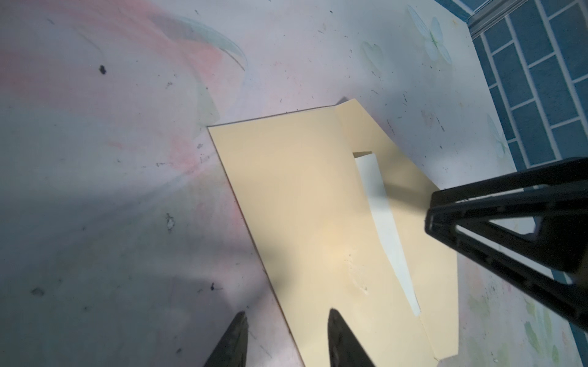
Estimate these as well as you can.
Of the two, the white paper strip near column 379, row 209 and the spot at column 119, row 166, the farther is the white paper strip near column 379, row 209.
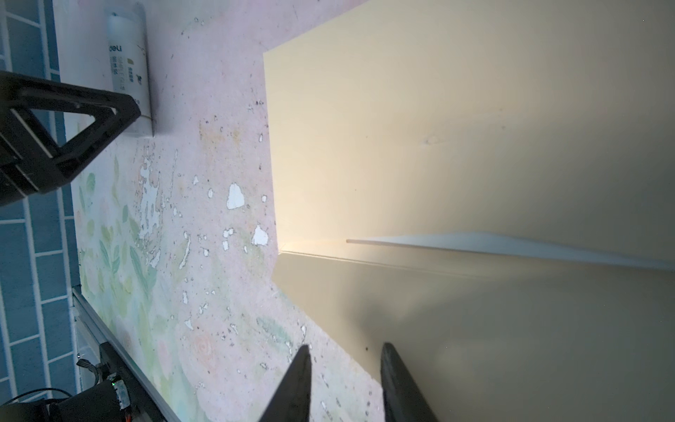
Of the two, the spot at column 579, row 312 and the white glue stick near column 127, row 65, the farther is the white glue stick near column 127, row 65.
